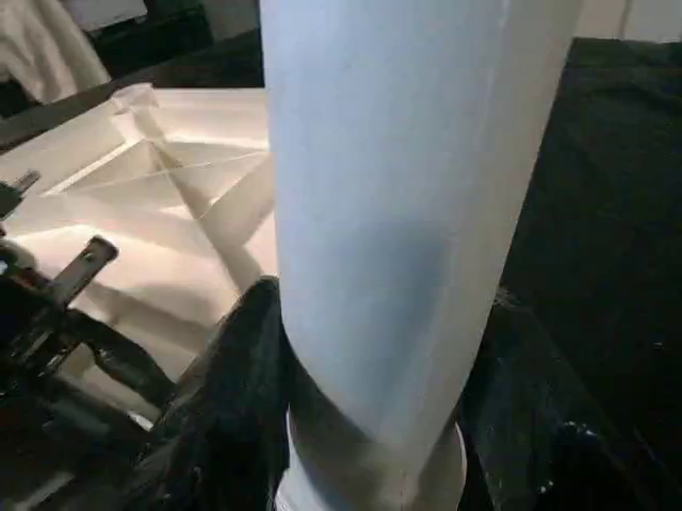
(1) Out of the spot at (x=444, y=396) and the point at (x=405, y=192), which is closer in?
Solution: point at (x=405, y=192)
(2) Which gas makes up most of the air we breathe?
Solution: Nitrogen
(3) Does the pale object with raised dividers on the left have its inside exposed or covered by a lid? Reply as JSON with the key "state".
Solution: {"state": "exposed"}
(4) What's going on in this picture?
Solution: A smooth white cylinder stands close to the camera between dark gripper fingers, with a pale, divided tray-like object on the left and a black surface around it.
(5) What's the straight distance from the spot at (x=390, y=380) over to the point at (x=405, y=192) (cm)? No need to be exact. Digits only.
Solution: 3
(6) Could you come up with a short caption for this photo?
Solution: White cylinder between dark gripper fingers
